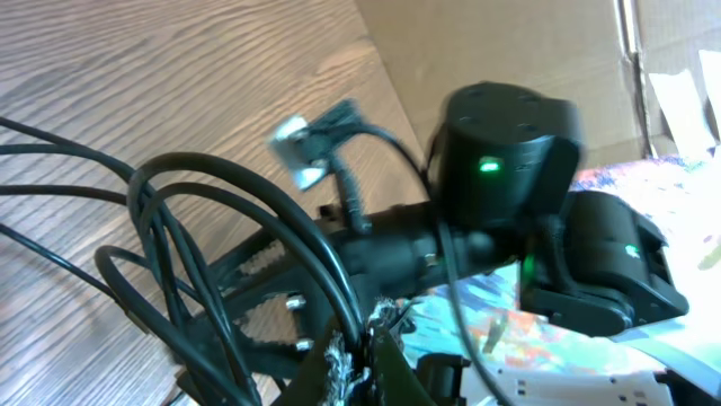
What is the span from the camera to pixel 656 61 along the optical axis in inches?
25.41

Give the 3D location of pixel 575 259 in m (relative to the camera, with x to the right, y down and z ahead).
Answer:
(0.120, 0.032, 0.204)

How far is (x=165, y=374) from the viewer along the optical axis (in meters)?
0.321

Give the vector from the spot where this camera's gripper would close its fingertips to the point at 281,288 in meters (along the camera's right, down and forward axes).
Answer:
(-0.036, 0.005, 0.073)

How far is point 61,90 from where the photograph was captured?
0.294m

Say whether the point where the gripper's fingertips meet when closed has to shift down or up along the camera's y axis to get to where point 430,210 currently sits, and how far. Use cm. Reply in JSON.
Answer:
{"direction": "up", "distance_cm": 3.0}

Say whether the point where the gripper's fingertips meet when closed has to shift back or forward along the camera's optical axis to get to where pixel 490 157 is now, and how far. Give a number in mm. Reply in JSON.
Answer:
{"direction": "forward", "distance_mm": 83}

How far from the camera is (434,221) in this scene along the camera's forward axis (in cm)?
22.1

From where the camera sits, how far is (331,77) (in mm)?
629

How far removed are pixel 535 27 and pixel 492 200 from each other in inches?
24.96

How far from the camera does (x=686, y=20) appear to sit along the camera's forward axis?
604 mm

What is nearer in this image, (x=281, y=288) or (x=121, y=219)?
(x=281, y=288)

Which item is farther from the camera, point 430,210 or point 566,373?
point 566,373

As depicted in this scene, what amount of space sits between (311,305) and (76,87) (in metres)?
0.292

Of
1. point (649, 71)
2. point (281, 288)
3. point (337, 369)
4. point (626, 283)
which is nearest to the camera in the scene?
point (337, 369)

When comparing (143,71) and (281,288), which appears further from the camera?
(143,71)

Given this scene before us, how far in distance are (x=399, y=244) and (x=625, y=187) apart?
0.821 metres

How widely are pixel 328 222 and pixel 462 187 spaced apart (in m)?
0.081

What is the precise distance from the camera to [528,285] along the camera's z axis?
0.207 metres

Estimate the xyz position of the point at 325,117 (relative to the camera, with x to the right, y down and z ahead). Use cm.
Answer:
(-2.0, -4.7, 20.1)

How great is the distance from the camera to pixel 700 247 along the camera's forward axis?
820 millimetres

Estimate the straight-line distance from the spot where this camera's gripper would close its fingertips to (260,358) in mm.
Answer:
103

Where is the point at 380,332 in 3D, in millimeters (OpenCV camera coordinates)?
(4, 28, 80)

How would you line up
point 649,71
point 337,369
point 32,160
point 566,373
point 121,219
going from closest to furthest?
point 337,369, point 32,160, point 121,219, point 566,373, point 649,71

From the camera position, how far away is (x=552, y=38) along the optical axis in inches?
26.67

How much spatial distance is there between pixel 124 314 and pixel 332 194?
0.327 m

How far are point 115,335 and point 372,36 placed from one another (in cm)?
71.7
